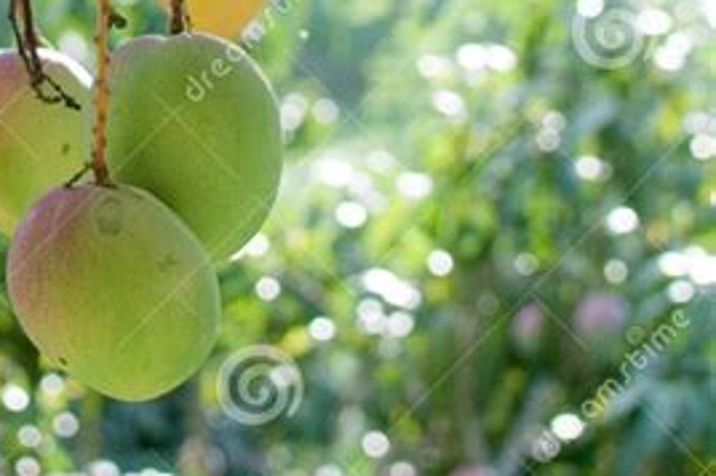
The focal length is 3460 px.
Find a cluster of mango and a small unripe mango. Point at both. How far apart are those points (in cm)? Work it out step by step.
Cluster of mango: pixel (73, 140), depth ≈ 147.0 cm
Small unripe mango: pixel (196, 135), depth ≈ 141.2 cm
Offset in the image plane ≈ 5.1 cm
Depth offset = 147.0 - 141.2 = 5.8 cm
Total distance = sqrt(offset in the image plane^2 + depth offset^2) = sqrt(5.1^2 + 5.8^2) = 7.7 cm
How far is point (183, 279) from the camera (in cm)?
137.1
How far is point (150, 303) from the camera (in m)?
1.363
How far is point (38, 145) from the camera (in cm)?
147.5
